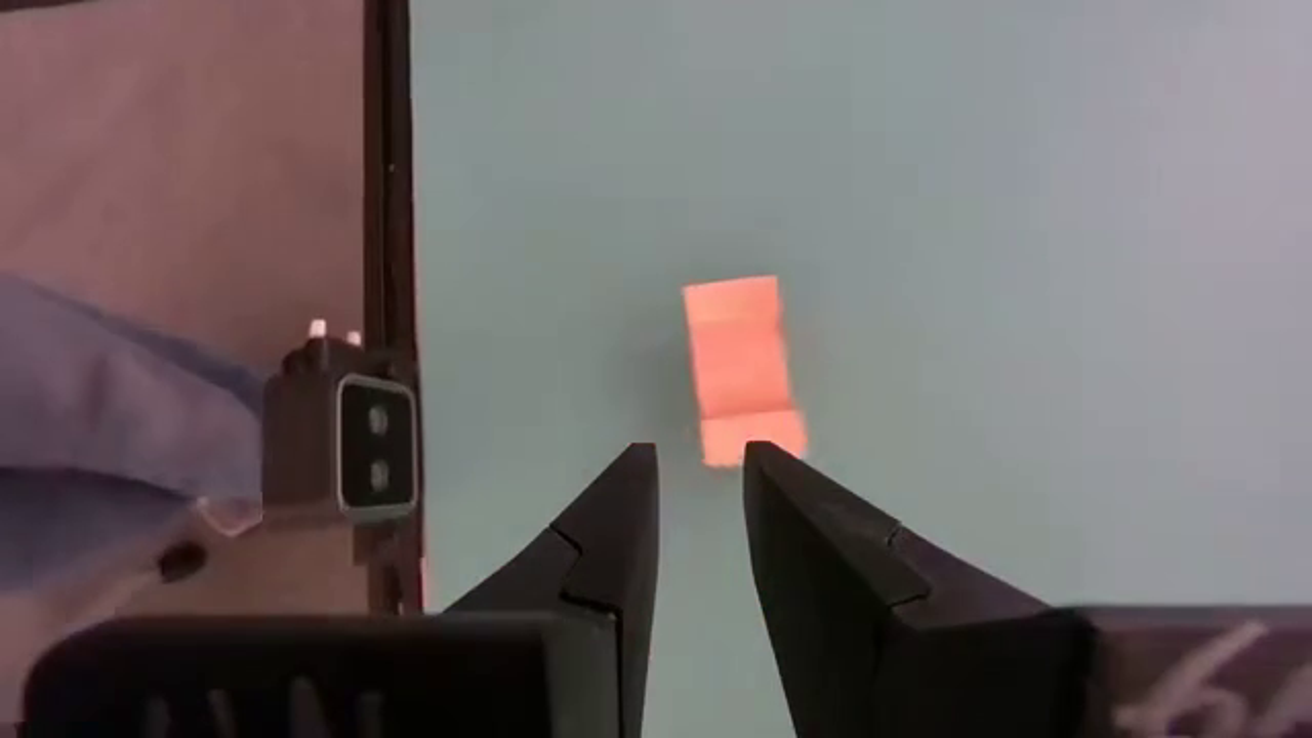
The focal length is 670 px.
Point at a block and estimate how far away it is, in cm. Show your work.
Position in the image: (736, 370)
Edges: (694, 377), (787, 365)
Apparent size = sqrt((787 - 694)**2 + (377 - 365)**2) = 94 px
Physical size ~ 3.1 cm
Distance from the camera = focal length * physical size / apparent size = 670 * 3.1 / 94 = 22.1 cm
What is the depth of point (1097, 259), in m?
0.235
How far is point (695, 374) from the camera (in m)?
0.218
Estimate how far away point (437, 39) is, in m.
0.274
